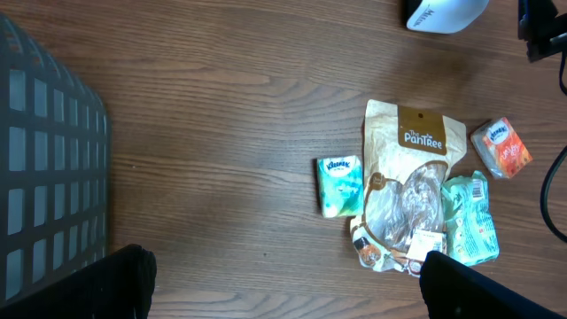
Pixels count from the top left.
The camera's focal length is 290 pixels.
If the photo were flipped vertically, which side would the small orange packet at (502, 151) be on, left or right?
right
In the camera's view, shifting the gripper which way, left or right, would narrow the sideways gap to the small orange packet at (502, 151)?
right
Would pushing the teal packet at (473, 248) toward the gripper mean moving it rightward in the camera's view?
no
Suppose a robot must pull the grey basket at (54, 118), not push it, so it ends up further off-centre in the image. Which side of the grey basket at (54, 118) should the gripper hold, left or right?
left
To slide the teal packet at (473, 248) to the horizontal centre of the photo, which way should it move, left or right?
left
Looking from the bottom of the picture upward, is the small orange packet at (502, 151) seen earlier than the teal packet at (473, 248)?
no
